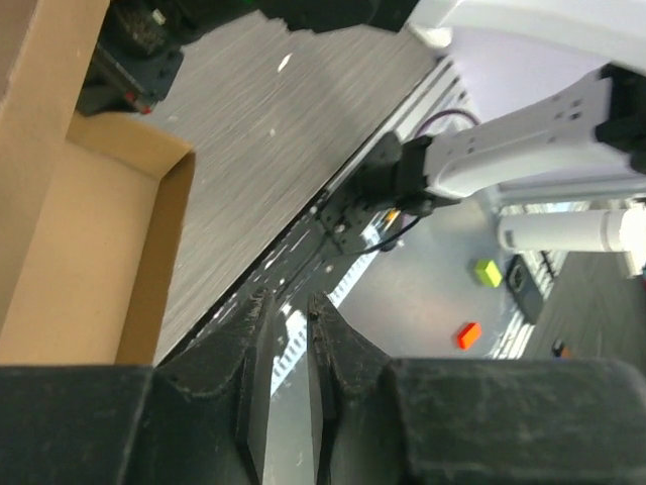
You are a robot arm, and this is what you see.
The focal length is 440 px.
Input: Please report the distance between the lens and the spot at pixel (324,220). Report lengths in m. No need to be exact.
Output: 0.57
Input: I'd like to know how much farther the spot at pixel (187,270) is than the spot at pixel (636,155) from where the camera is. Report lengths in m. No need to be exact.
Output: 0.16
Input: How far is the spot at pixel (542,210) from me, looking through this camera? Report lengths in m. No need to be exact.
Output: 0.95
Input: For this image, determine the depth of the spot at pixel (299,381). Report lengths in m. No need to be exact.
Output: 0.55
